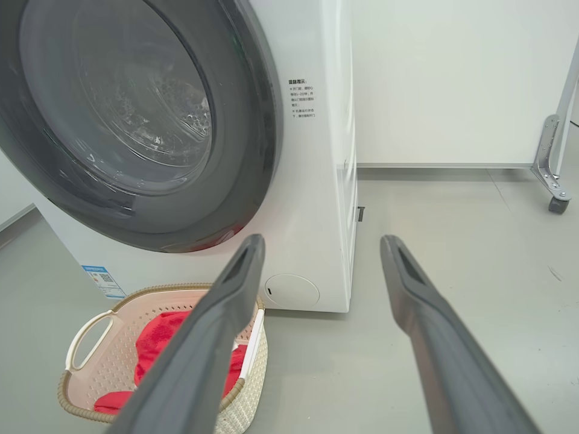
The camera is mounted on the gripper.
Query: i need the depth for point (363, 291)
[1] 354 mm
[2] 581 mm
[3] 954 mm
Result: 2
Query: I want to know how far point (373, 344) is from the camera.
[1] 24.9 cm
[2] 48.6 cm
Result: 2
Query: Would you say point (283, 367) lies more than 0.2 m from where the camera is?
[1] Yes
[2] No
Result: 1
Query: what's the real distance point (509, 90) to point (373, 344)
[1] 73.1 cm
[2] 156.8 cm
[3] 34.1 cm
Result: 1
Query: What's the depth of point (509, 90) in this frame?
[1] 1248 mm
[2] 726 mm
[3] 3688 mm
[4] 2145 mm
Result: 2
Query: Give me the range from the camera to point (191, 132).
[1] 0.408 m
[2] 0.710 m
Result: 1
